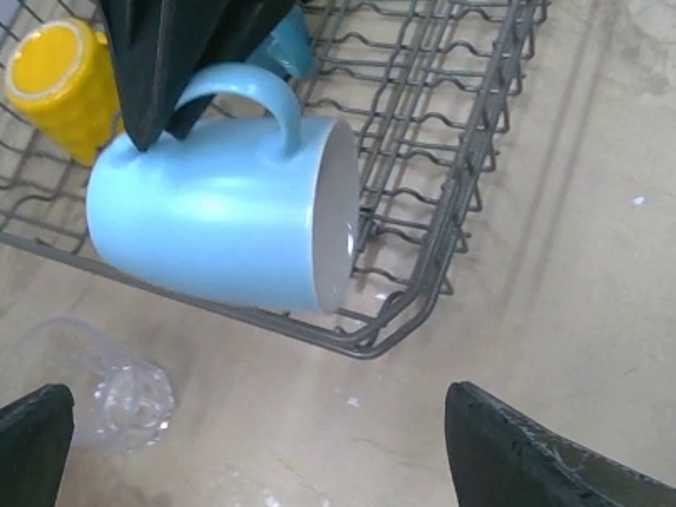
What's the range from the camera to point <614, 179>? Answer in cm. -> Maybe 41.3 centimetres.
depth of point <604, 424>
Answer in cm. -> 36.4 centimetres from the camera.
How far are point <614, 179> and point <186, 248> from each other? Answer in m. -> Around 0.283 metres.
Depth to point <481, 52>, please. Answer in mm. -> It's roughly 469 millimetres from the lens.
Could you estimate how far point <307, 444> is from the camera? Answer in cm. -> About 40.8 centimetres from the camera.
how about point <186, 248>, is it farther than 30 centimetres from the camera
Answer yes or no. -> no
